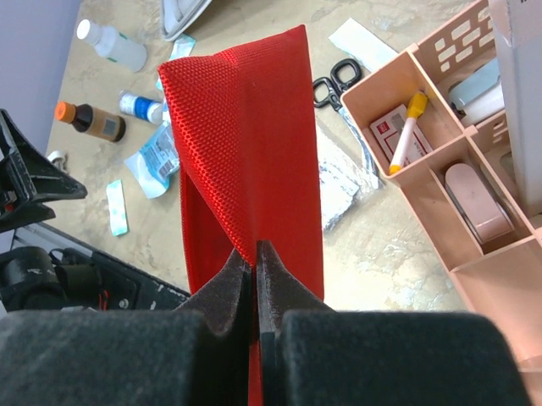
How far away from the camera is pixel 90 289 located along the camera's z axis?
536 mm

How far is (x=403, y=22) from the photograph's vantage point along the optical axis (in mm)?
381

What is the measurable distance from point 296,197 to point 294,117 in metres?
0.033

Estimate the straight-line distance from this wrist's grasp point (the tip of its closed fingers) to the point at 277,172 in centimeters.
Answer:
3.1

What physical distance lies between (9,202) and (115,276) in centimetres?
23.6

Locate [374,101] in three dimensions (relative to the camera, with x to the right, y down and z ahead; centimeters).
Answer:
(9.4, -9.3, 33.8)

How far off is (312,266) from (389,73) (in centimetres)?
20.4

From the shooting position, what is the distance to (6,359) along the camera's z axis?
31mm

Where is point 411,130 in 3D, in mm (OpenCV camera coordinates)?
(120, -62, 320)

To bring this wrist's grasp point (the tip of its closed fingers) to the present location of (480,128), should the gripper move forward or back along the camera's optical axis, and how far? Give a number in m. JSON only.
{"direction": "forward", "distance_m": 0.109}

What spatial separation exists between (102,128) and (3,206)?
240 millimetres

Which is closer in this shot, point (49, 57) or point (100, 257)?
point (100, 257)

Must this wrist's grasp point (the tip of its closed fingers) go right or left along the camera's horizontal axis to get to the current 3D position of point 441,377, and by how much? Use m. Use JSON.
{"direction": "right", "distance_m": 0.021}

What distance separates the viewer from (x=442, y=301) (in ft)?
1.096

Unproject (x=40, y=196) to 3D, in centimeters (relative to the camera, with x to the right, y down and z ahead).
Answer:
(-23.4, -0.6, 36.2)

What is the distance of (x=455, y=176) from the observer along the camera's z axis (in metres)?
0.292

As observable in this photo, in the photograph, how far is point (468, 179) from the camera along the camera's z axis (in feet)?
0.946

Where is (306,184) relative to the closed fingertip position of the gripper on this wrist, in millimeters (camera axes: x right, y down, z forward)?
(23, -26, 15)

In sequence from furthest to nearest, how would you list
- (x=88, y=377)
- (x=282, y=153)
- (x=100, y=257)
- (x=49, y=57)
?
(x=49, y=57) → (x=100, y=257) → (x=282, y=153) → (x=88, y=377)

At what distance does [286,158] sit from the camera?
5.80 inches

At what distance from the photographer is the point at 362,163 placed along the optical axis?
1.259 ft

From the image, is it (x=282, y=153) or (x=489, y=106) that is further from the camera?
(x=489, y=106)

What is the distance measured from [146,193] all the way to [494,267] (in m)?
0.429

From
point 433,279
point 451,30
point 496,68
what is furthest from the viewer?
point 433,279

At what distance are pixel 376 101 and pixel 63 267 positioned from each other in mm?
473

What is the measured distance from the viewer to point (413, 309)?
34.6cm
